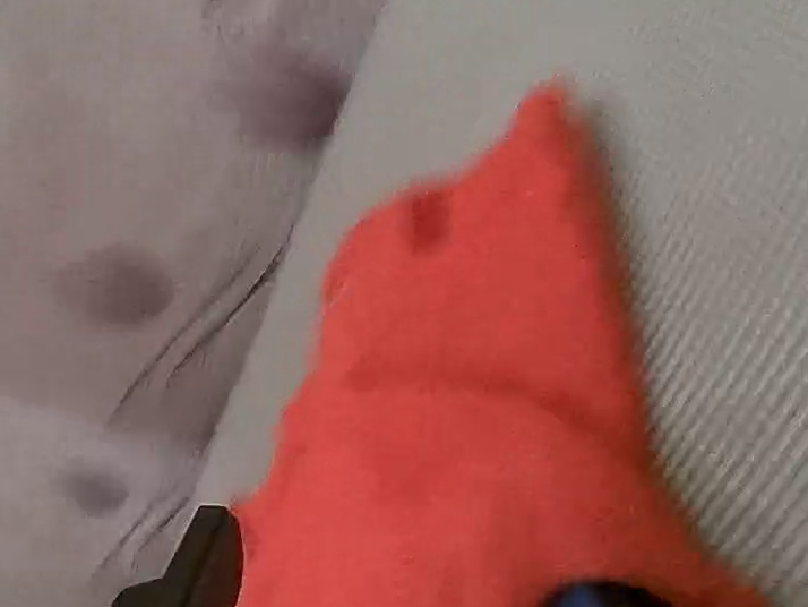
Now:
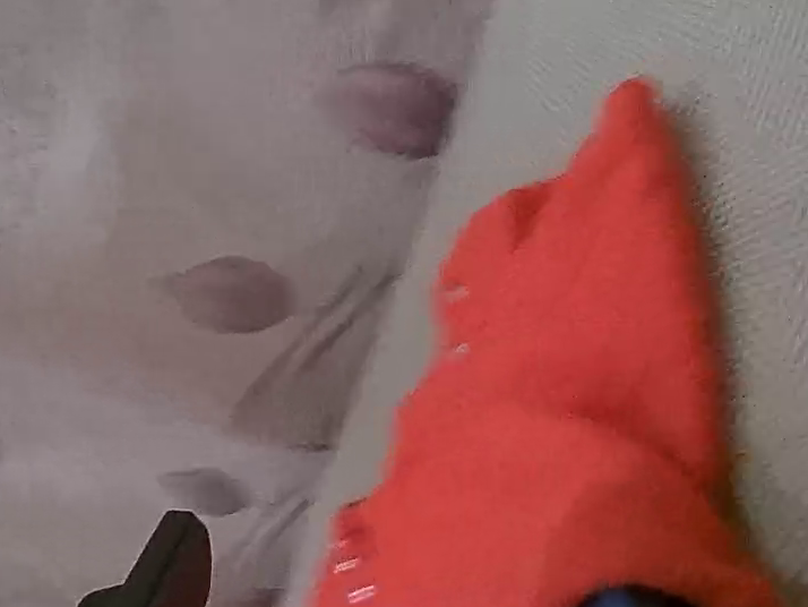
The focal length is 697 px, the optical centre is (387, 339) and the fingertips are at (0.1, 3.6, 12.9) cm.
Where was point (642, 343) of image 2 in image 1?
[564, 345]
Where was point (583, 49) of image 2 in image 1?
[481, 45]
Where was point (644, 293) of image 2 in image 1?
[555, 288]
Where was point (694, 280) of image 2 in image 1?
[604, 276]
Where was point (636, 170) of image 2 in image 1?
[547, 164]
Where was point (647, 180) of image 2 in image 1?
[559, 174]
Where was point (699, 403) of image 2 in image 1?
[625, 403]
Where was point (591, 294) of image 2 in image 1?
[499, 287]
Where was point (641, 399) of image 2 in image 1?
[569, 399]
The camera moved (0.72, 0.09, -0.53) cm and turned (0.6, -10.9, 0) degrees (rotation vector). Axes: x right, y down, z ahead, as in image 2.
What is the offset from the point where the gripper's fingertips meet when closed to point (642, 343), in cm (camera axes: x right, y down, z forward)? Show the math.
Match in image 1: (564, 345)
Lens distortion: too large to triangulate
Depth ~ 14.4 cm
Right of the camera ~ 5.5 cm
Down from the camera ~ 0.1 cm
From the fingertips = (right, down, depth) - fingertips = (5.5, 0.1, 14.4) - (0.1, 3.6, 12.9) = (5.4, -3.5, 1.5) cm
Between the fingers? no
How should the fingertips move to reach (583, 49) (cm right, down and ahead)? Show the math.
Match in image 1: (481, 45)
Lens distortion: too large to triangulate
Depth ~ 23.2 cm
Right of the camera ~ 7.2 cm
Down from the camera ~ -10.6 cm
From the fingertips = (right, down, depth) - fingertips = (7.2, -10.6, 23.2) - (0.1, 3.6, 12.9) = (7.1, -14.2, 10.3) cm
Between the fingers? no
